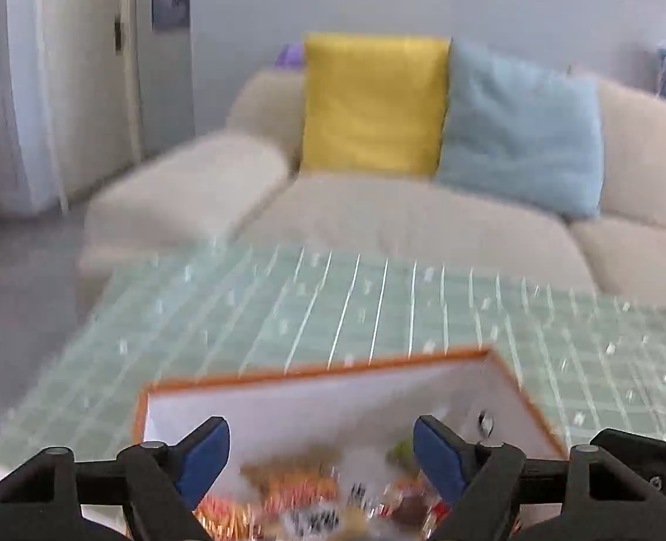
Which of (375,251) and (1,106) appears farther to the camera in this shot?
(1,106)

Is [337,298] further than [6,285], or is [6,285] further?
[6,285]

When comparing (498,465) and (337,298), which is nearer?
(498,465)

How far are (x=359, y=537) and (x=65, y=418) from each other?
0.337m

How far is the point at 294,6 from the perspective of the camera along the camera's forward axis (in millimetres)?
1286

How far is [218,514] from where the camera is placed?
273 millimetres

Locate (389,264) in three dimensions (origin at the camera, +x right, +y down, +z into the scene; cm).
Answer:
(9.4, -1.1, 72.8)

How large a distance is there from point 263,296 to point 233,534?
39.9 cm

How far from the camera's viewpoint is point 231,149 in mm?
1103

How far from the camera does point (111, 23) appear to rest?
217.3cm

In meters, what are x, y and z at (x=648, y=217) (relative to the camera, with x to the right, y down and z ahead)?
(0.892, -0.177, 1.004)

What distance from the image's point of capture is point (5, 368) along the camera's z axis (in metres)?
1.041

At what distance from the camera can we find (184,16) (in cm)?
221.9

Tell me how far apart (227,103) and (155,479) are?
1604 millimetres

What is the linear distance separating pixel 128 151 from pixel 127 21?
89.8cm

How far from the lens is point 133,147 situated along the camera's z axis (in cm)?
266.8

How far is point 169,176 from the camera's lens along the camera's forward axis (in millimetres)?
890

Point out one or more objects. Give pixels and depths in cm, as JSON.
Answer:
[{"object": "green checked tablecloth", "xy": [378, 305], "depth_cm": 62.2}, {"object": "beige sofa", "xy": [407, 211], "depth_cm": 91.8}, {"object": "open box", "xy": [319, 375], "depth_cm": 33.2}, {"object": "yellow cushion", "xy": [375, 102], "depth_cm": 109.7}]
